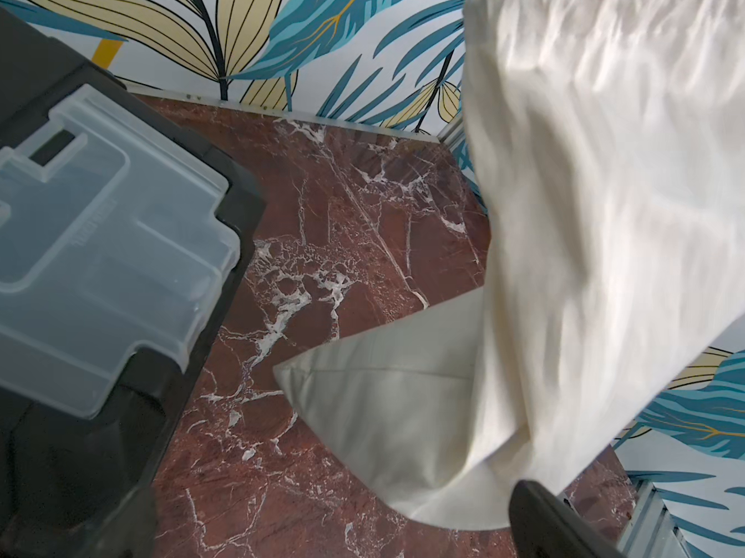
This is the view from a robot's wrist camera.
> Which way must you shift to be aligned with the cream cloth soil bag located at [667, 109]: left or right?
Right!
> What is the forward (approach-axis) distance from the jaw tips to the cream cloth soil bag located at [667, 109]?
Approx. 60 mm.
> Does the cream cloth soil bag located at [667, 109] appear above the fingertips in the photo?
Yes.
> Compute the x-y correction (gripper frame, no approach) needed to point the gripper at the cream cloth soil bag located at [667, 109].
Right 100 mm / up 82 mm.
